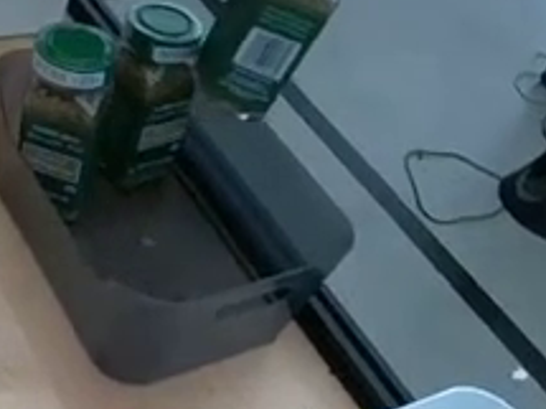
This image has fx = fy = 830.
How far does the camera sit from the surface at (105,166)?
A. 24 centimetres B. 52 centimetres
B. 52 centimetres
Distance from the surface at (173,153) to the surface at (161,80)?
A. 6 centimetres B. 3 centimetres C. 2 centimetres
A. 6 centimetres
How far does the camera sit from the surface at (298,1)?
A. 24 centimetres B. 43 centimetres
B. 43 centimetres
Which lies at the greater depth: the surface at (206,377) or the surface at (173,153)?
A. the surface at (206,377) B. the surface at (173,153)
B. the surface at (173,153)
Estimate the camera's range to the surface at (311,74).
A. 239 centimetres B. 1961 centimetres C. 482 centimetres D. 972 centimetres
A. 239 centimetres
